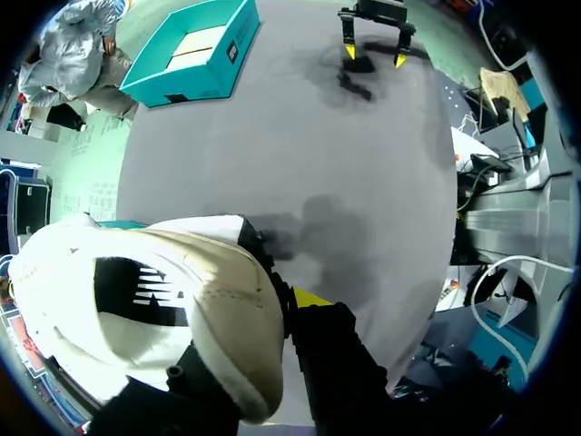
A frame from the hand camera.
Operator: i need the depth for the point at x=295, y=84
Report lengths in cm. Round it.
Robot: About 39 centimeters
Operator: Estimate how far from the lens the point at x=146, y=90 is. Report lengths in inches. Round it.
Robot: About 13 inches
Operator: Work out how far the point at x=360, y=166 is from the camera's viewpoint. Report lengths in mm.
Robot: About 380 millimeters
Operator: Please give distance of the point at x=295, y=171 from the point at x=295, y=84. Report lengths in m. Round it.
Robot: About 0.23 meters
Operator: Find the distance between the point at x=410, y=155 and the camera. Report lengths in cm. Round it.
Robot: About 37 centimeters
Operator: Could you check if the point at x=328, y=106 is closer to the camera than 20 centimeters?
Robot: No
